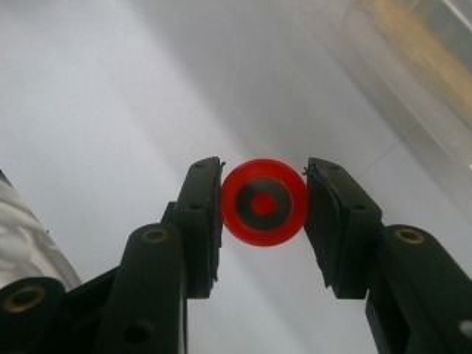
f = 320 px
The red disc seen at <263, 168> has a width of 2.4 cm.
In camera coordinates, the red disc seen at <263, 168> has a depth of 8.7 cm.
